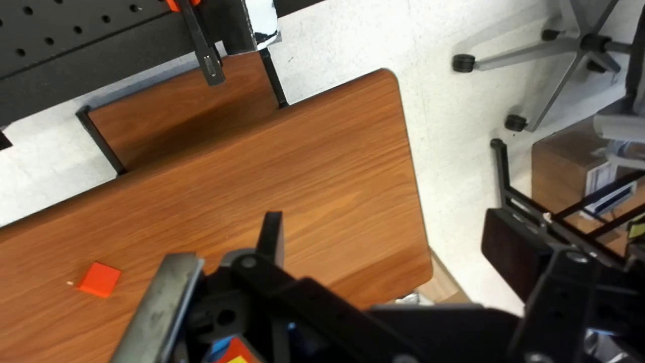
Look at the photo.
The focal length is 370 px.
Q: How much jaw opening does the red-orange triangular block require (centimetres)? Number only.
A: 3.0
